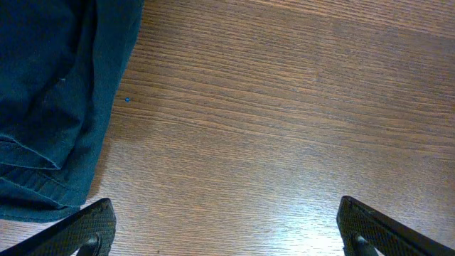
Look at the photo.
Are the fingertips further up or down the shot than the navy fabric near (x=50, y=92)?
Down.
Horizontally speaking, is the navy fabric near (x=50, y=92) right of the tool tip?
no
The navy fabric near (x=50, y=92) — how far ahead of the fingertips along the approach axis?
About 5.9cm.
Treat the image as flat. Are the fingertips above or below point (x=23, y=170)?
Below.
